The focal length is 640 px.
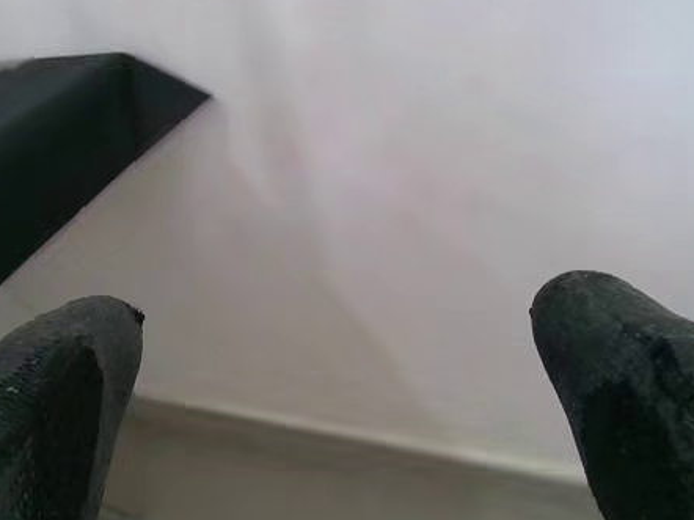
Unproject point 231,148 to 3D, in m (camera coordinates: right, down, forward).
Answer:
(-0.136, -0.131, 0.735)

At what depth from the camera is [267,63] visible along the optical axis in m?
0.650

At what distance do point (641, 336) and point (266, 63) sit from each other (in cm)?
62.1

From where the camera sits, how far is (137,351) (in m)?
0.099

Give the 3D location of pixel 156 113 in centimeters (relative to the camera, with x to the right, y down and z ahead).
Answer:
(-21.2, -16.3, 68.6)

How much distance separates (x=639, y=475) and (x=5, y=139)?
60.6cm

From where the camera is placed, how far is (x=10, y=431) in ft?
0.206

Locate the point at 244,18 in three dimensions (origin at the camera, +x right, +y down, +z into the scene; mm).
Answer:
(-103, -242, 622)

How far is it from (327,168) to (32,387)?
65.9 cm

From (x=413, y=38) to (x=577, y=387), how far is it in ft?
1.806

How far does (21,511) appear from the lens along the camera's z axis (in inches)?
2.47

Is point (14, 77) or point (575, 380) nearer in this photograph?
point (575, 380)

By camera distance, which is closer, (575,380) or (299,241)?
(575,380)

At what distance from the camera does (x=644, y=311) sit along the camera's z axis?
8.6 cm

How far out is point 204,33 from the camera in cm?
64.6

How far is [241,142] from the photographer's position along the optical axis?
2.379 ft

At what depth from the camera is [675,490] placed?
0.233 feet

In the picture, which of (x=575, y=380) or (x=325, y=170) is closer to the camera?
(x=575, y=380)

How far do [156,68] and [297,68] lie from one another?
17.0cm

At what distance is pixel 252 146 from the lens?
726mm

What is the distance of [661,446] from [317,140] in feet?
2.117
